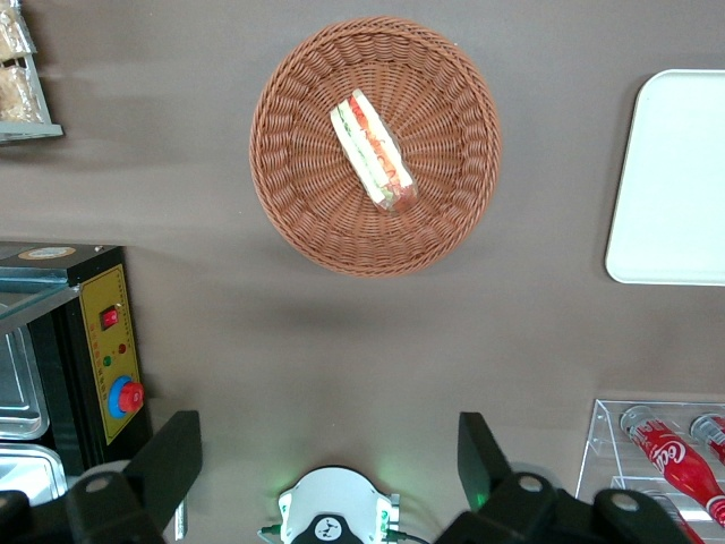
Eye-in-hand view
The depth gap between pixel (365, 167) and the farther pixel (361, 193) is 103 millimeters.
The depth of pixel (102, 67) is 549 millimeters.
For pixel (207, 347) versus pixel (594, 171), the deeper object is pixel (207, 347).
From the viewpoint of this photo, pixel (338, 92) is 533 millimeters away.
The image puts pixel (583, 285) at a depth of 610 millimeters.
The vector from pixel (361, 193) to pixel (583, 285) has a length of 334 millimeters.
